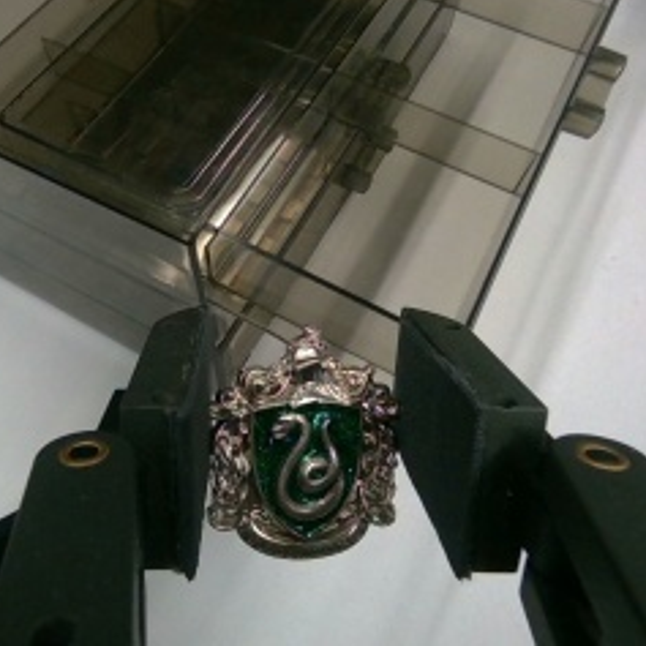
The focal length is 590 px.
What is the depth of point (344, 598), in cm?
19.8
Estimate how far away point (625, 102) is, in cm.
29.5
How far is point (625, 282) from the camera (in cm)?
25.0
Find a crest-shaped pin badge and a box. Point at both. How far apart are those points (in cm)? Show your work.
Crest-shaped pin badge: pixel (303, 462), depth ≈ 8.5 cm
Box: pixel (260, 154), depth ≈ 15.0 cm
Difference across the image ≈ 6.3 cm
Depth difference = 15.0 - 8.5 = 6.5 cm
Distance = √(difference across the image² + depth difference²) = √(6.3² + 6.5²) = 9.1 cm
